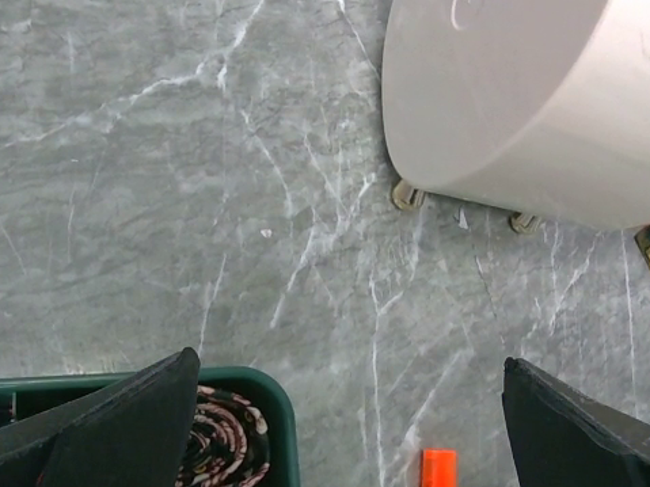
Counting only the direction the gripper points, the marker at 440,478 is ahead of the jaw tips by 6.3 centimeters.
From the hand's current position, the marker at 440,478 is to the right.
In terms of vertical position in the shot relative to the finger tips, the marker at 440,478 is further down.
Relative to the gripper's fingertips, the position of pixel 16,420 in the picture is lower.
